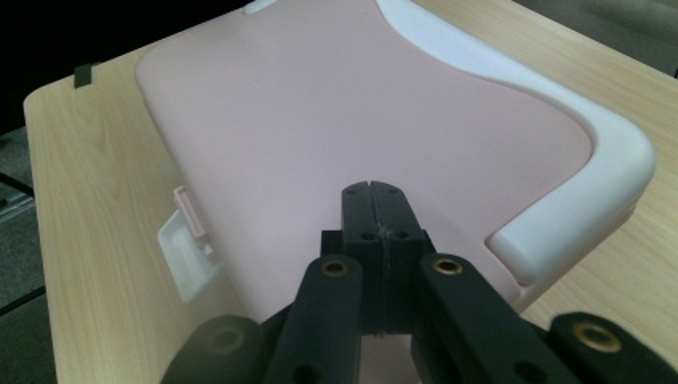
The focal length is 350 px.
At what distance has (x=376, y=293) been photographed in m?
0.08

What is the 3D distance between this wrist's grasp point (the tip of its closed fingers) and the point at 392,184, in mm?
13

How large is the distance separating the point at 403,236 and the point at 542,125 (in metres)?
0.09

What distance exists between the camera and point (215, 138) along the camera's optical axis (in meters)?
0.15

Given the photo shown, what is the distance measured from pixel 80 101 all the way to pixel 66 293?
252 mm

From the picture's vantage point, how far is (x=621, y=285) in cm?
24.3

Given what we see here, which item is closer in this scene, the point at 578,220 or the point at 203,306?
the point at 578,220

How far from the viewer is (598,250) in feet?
0.85

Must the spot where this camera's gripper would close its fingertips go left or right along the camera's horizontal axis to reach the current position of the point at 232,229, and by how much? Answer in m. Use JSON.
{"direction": "left", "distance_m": 0.044}

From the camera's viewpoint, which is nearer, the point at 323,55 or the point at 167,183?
the point at 323,55

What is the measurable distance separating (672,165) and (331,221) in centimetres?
34.1

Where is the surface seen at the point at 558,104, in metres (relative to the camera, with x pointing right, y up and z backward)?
(0.086, 0.034, -0.135)

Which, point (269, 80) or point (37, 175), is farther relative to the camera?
point (37, 175)

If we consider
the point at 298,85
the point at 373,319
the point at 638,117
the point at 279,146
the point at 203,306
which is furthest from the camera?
the point at 638,117

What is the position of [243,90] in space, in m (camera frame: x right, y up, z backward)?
(-0.046, 0.049, -0.169)

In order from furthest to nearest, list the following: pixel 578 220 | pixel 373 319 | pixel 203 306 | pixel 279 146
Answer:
pixel 203 306 → pixel 279 146 → pixel 578 220 → pixel 373 319

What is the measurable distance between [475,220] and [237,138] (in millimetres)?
103

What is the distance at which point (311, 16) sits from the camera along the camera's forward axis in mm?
196

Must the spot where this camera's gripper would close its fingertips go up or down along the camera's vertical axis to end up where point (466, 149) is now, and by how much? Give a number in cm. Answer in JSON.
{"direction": "up", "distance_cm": 2.1}

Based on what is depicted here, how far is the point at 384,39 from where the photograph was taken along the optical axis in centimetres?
17.8

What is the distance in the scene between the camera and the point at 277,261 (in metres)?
0.10

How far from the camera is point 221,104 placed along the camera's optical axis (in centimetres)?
16.5

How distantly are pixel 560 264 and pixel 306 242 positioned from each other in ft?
0.27

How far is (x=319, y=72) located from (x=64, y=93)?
421mm

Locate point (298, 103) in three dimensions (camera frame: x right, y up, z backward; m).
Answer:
(-0.019, 0.041, -0.162)

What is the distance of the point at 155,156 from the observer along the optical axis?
1.154ft

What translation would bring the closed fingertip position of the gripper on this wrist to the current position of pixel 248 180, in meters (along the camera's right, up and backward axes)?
(-0.043, 0.011, -0.020)
